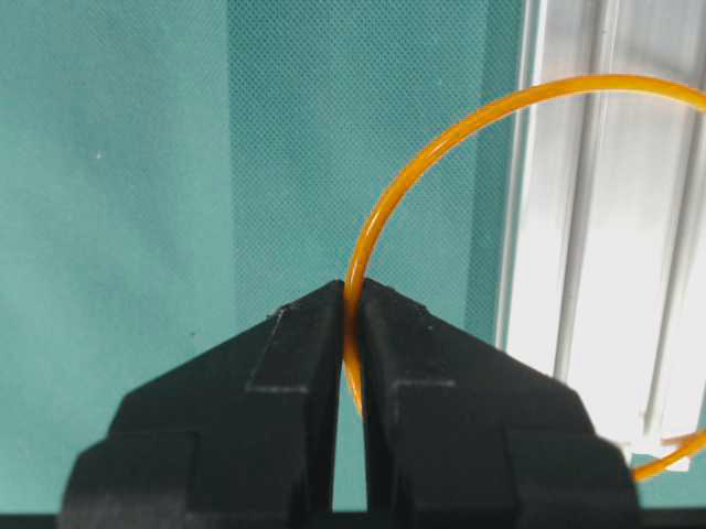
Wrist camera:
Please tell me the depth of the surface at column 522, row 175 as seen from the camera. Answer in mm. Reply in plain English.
In this image, the depth of the surface at column 522, row 175 is roughly 212 millimetres.
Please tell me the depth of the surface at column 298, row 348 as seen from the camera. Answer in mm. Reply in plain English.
In this image, the depth of the surface at column 298, row 348 is roughly 101 millimetres.
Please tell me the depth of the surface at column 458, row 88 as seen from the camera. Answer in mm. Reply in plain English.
In this image, the depth of the surface at column 458, row 88 is roughly 218 millimetres.
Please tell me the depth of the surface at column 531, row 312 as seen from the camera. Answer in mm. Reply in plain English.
In this image, the depth of the surface at column 531, row 312 is roughly 227 millimetres.
